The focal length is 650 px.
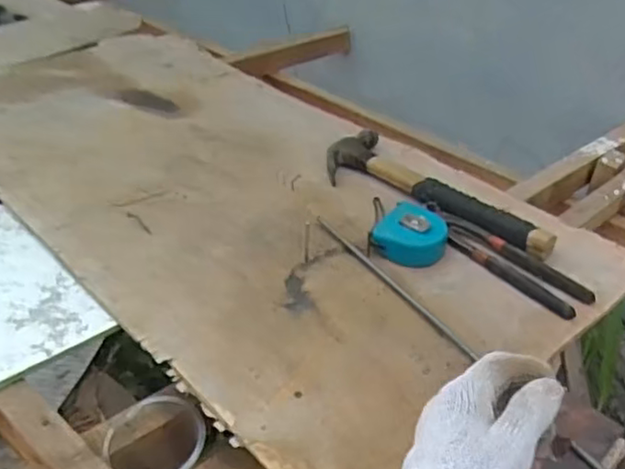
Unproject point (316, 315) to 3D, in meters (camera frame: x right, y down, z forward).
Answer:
(0.004, 0.084, 0.669)

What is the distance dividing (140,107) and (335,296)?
0.547 metres

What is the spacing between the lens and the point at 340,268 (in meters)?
0.729

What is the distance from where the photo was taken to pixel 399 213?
0.761m

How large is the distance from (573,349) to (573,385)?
66 millimetres

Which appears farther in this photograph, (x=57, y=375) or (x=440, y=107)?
(x=57, y=375)

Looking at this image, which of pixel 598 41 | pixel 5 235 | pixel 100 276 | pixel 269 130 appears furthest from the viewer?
pixel 598 41

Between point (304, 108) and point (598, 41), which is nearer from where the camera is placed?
point (304, 108)

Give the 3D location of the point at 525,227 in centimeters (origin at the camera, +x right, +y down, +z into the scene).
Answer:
(25.0, -0.8, 74.9)

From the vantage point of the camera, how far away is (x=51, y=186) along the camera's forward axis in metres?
0.847

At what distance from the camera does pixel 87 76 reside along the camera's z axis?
1.139 m

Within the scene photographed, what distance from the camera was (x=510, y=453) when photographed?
0.387 metres

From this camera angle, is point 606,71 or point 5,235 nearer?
point 5,235

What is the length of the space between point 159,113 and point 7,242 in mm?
352

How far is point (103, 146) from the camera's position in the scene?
0.947 m

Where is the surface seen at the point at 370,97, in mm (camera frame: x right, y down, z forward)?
(153, -358, 1689)

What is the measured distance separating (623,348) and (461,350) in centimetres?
101.9

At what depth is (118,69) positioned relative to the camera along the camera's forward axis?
1165mm

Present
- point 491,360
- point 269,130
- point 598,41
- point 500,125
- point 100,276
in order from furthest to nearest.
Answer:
point 500,125
point 598,41
point 269,130
point 100,276
point 491,360

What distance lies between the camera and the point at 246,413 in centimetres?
57.1

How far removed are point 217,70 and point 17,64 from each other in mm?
355

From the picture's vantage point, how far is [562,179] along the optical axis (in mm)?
1071

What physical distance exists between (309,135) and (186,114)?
8.47 inches
